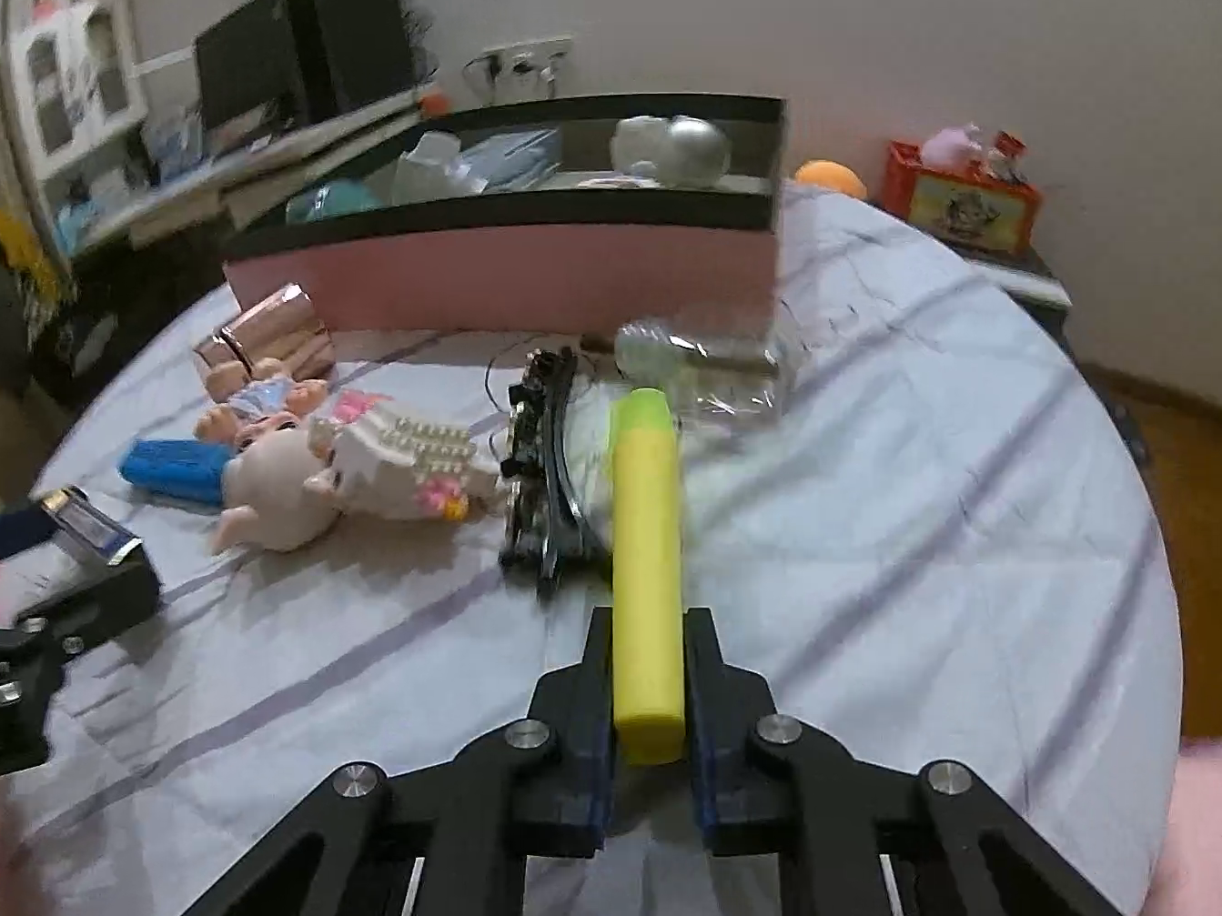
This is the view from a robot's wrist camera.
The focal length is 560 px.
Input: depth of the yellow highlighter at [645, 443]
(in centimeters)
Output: Roughly 12.8 cm.
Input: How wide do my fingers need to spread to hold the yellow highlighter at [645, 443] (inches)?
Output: Roughly 0.5 in.
